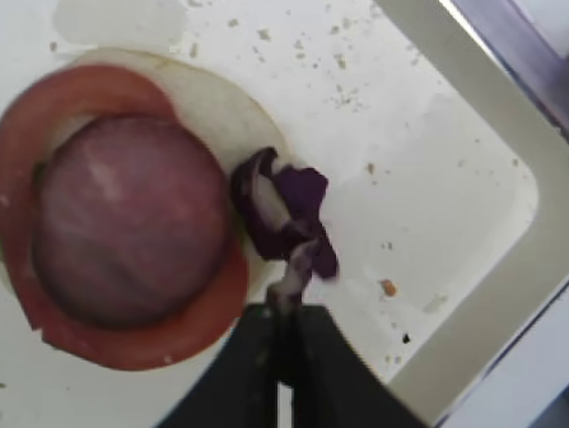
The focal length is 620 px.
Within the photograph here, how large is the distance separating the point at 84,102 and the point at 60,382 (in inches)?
4.08

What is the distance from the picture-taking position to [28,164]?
0.561 feet

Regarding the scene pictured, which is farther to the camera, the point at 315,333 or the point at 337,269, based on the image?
the point at 337,269

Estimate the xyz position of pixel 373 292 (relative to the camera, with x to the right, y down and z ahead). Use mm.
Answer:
(34, 30, 238)

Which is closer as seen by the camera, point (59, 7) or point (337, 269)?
point (59, 7)

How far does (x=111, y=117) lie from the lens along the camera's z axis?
0.17 m

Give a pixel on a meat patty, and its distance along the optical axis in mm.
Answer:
(130,237), 173 mm

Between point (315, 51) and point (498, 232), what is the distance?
4.02 inches

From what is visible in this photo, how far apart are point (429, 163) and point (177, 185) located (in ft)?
0.33

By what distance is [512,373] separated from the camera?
0.27 m

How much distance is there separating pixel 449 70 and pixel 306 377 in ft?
0.51

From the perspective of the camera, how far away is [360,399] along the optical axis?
8.3 centimetres

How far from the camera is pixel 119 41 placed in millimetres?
194

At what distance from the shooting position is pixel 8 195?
171mm

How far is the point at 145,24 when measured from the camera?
19.4 cm

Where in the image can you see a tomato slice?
(21, 159)

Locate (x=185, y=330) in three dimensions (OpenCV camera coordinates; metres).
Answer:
(-0.030, 0.035, 0.190)

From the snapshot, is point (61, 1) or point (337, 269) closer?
point (61, 1)

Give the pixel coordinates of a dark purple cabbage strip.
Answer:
(284, 212)

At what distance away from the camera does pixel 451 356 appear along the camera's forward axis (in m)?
0.24
